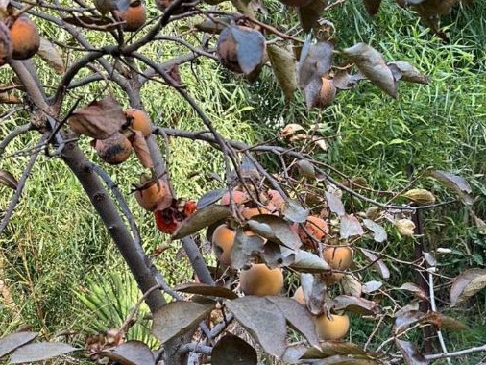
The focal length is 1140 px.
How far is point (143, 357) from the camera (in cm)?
172.1
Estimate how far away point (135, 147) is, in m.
2.01
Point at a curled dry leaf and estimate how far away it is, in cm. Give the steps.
Position in the image: (98, 119)
Opposite edges: (69, 125), (123, 113)
Span in the image = √((123 - 69)² + (125 - 113)²) = 55 px
Real span ≈ 8.4 cm
Depth = focal length · real span / span in the image = 1140 · 8.4 / 55 = 174.1 cm
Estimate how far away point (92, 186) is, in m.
2.20
